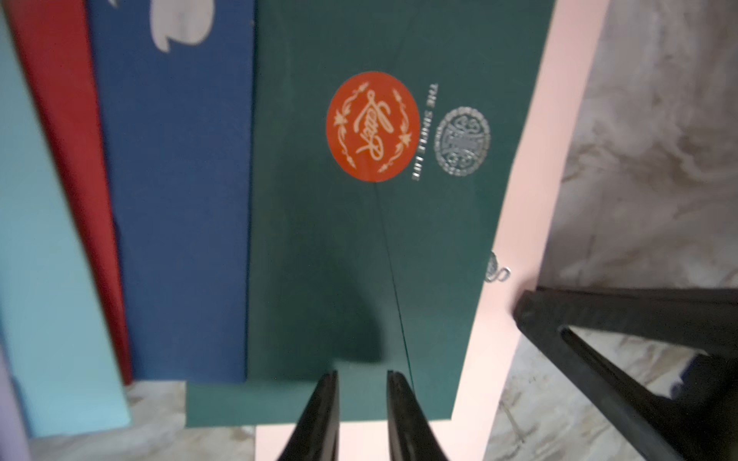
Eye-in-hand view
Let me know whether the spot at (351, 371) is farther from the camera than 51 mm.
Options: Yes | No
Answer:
Yes
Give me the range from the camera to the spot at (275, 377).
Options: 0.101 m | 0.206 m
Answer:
0.101 m
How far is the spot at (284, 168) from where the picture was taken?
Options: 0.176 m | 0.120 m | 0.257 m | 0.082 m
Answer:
0.082 m
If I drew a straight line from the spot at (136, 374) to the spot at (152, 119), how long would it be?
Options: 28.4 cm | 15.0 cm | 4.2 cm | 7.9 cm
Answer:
7.9 cm
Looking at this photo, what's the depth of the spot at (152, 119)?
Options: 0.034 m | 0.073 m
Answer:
0.073 m
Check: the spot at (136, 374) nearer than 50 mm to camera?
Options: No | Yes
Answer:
No
